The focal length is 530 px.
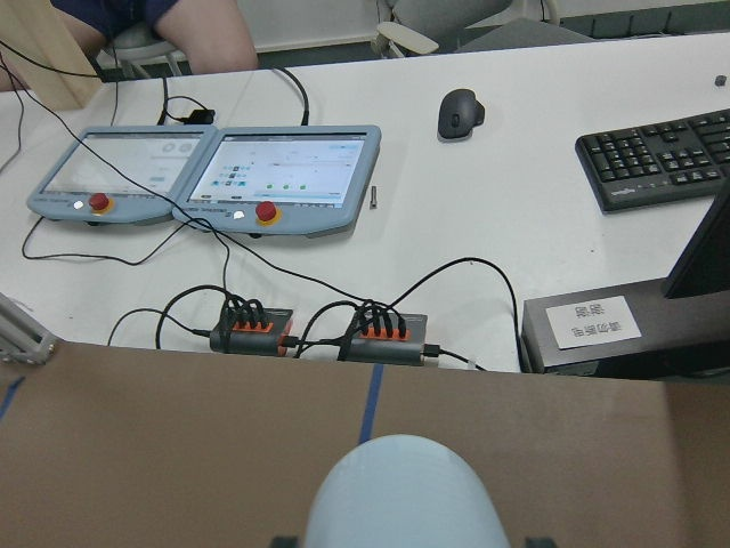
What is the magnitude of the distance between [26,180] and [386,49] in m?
0.913

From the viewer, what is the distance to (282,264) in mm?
759

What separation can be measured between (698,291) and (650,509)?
0.616ft

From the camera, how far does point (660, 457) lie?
41.9cm

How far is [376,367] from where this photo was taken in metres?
0.512

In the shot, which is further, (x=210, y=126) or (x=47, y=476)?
(x=210, y=126)

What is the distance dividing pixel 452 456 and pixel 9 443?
558mm

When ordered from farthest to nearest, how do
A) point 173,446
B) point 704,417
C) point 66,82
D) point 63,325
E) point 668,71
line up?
point 66,82
point 668,71
point 63,325
point 173,446
point 704,417

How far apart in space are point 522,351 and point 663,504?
226 millimetres

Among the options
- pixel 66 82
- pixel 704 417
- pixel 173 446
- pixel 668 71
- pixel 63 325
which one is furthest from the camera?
pixel 66 82

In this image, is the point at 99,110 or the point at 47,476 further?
the point at 99,110

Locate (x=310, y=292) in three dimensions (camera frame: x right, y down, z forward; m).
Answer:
(-0.076, 0.028, 0.718)

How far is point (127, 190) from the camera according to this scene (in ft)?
2.885

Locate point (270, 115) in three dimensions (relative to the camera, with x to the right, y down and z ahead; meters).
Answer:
(-0.178, -0.291, 0.983)

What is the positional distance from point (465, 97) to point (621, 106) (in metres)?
0.241

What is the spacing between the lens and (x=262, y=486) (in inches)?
18.25

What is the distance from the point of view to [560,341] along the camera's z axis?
20.84 inches

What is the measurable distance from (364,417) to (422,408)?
54 mm

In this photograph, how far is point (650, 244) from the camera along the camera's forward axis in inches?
25.99

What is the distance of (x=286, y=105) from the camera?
3.263 ft

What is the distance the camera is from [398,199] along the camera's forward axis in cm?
79.3

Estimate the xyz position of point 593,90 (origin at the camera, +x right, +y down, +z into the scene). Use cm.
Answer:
(37.1, -29.6, 86.0)

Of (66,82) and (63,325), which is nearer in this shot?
(63,325)
